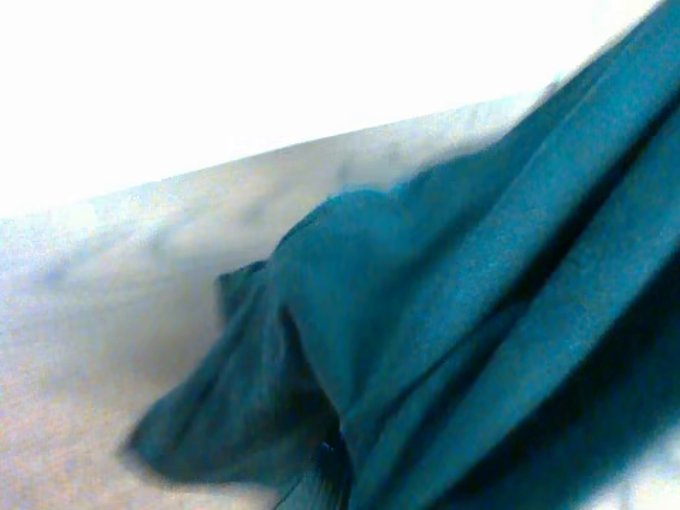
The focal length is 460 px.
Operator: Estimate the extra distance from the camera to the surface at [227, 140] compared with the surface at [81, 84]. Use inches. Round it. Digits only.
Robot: 5
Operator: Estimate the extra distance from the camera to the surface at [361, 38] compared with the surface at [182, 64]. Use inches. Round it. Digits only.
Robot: 4
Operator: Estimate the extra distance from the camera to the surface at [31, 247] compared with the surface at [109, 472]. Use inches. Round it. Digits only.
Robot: 4
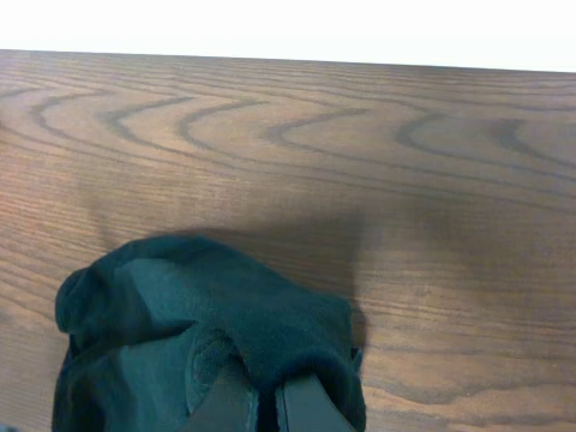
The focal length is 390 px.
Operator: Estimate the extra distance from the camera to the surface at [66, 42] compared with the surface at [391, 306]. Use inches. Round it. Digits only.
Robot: 6
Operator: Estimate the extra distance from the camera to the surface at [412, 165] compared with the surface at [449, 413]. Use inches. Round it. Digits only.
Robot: 3
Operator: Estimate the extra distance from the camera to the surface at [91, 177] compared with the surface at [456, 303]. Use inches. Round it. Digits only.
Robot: 4
